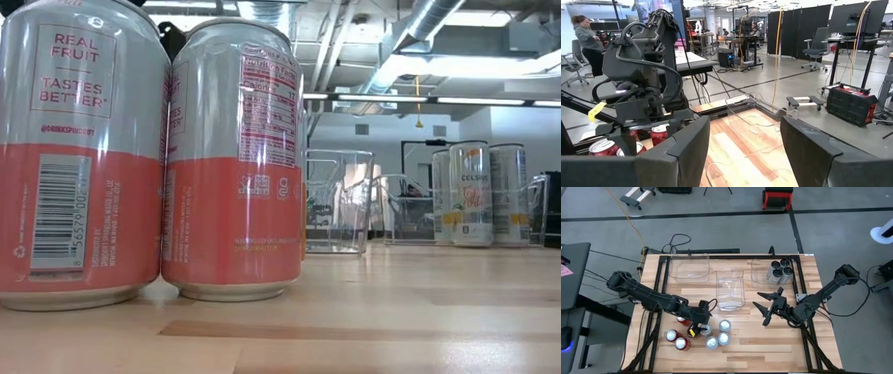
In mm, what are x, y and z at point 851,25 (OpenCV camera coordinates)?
(1692, -964, 2308)

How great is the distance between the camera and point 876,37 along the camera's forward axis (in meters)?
2.226

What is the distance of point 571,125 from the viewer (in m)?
2.395

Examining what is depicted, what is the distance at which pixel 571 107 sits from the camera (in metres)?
0.496

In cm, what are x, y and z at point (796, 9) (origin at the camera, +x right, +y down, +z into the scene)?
(184.8, -235.2, 458.9)

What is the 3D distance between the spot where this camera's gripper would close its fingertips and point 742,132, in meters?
0.560

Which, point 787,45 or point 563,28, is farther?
point 787,45

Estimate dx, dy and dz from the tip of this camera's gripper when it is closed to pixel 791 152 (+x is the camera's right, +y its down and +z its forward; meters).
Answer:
(0.023, 0.012, -0.019)

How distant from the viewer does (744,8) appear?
499.4cm

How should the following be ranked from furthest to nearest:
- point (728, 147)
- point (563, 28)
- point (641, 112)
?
point (563, 28), point (728, 147), point (641, 112)

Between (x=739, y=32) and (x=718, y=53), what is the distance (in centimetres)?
86.2

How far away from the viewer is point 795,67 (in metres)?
4.919

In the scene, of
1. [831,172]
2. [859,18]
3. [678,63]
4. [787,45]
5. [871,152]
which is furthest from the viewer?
[787,45]

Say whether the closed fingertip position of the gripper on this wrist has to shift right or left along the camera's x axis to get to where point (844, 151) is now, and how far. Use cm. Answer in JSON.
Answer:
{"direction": "right", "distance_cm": 3.2}

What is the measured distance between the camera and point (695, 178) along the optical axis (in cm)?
7.9

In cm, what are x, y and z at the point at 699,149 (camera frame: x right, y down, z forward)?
(-1.5, 2.7, 8.3)

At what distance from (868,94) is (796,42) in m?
3.310

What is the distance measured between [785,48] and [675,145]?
5863mm

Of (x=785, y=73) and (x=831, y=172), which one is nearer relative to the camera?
(x=831, y=172)

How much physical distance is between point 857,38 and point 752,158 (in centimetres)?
260.5

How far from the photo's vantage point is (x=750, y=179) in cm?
44.7

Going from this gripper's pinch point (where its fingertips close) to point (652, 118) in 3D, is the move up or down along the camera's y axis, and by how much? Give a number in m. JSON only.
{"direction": "down", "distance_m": 0.028}

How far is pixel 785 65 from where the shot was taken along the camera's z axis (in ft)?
16.995

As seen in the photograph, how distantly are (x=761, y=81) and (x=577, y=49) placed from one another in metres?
4.034

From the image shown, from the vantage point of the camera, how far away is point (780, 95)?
311.6 cm

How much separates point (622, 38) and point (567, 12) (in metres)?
5.222

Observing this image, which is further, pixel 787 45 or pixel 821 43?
pixel 787 45
